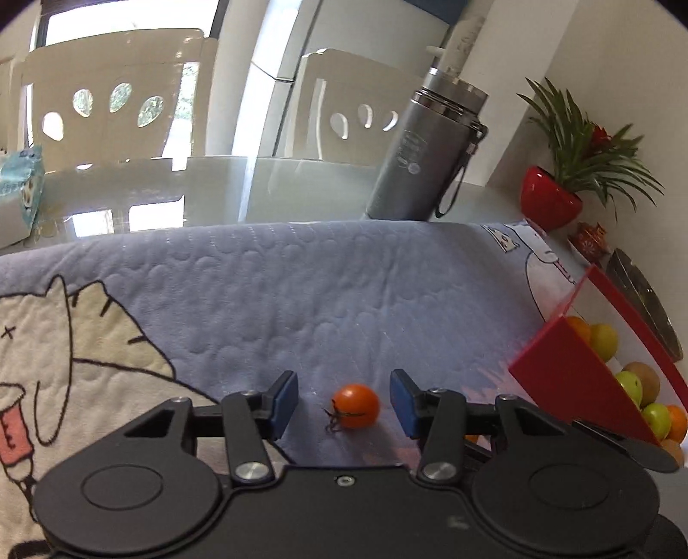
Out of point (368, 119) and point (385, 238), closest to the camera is point (385, 238).
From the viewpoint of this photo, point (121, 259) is 16.6 cm away.
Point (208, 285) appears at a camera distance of 18.2 cm.
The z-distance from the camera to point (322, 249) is 23.7 cm.
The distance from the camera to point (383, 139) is 60.7 cm.
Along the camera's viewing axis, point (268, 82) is 85.9 cm out.
